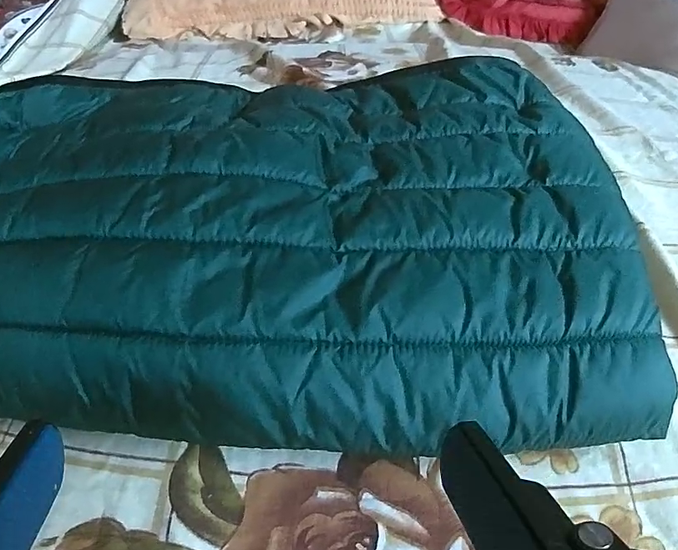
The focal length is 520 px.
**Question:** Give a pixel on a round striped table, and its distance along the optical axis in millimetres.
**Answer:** I don't see any round striped table in this image.

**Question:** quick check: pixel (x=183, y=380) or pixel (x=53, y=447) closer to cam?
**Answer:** It looks like pixel (x=53, y=447) is nearer.

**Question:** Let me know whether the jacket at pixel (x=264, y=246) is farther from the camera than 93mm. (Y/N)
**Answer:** Y.

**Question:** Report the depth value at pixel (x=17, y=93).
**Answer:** The camera is 321mm from pixel (x=17, y=93).

